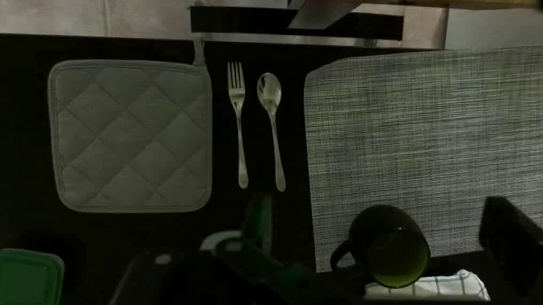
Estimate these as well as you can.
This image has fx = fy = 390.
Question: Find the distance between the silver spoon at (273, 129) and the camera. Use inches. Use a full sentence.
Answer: From where the picture was taken, the silver spoon at (273, 129) is about 22.3 inches away.

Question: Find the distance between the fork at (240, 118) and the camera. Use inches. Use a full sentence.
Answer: From where the picture was taken, the fork at (240, 118) is about 22.2 inches away.

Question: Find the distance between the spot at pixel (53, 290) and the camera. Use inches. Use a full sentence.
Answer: From where the picture was taken, the spot at pixel (53, 290) is about 22.1 inches away.

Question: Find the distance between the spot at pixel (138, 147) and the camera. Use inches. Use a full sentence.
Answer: From where the picture was taken, the spot at pixel (138, 147) is about 22.0 inches away.

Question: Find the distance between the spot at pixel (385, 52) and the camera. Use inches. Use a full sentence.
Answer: From where the picture was taken, the spot at pixel (385, 52) is about 21.9 inches away.

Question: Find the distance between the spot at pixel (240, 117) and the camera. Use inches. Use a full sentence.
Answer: From where the picture was taken, the spot at pixel (240, 117) is about 22.2 inches away.

